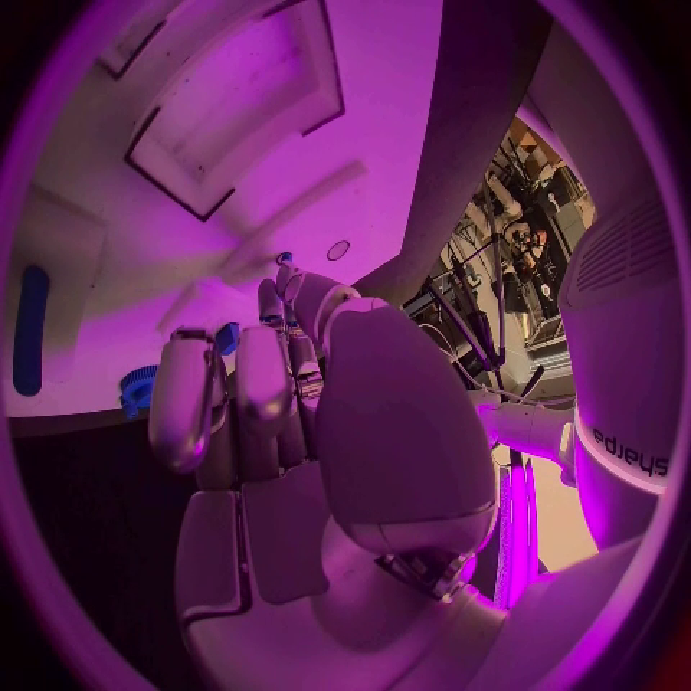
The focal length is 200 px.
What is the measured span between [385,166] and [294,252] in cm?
8.2

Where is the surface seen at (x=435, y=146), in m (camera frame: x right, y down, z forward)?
(0.074, -0.125, 0.110)

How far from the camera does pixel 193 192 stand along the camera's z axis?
0.05 meters

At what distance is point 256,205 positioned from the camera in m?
0.09

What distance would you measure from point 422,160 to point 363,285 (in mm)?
183

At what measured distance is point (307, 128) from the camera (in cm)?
5.4

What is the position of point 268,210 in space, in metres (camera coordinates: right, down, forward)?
(-0.041, -0.061, 0.095)

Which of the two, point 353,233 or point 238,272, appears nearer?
point 238,272

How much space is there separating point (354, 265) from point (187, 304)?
0.556ft

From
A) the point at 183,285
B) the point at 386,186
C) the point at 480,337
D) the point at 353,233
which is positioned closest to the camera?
the point at 183,285

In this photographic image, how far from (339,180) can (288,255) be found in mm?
54

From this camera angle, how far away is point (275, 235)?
0.365 feet

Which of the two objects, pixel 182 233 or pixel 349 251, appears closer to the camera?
pixel 182 233

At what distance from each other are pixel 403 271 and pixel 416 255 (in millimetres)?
40

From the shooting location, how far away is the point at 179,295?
10.2 centimetres

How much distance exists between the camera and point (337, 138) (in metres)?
0.08

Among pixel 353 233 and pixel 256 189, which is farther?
pixel 353 233

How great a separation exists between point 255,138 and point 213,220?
48mm

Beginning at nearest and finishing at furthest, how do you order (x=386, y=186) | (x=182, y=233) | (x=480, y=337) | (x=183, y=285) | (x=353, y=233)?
(x=182, y=233) → (x=183, y=285) → (x=386, y=186) → (x=353, y=233) → (x=480, y=337)

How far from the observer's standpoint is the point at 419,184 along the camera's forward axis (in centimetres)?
14.6

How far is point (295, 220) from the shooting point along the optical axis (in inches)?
4.34

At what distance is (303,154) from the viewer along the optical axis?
78mm

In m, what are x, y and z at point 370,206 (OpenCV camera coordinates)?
(0.024, -0.089, 0.139)
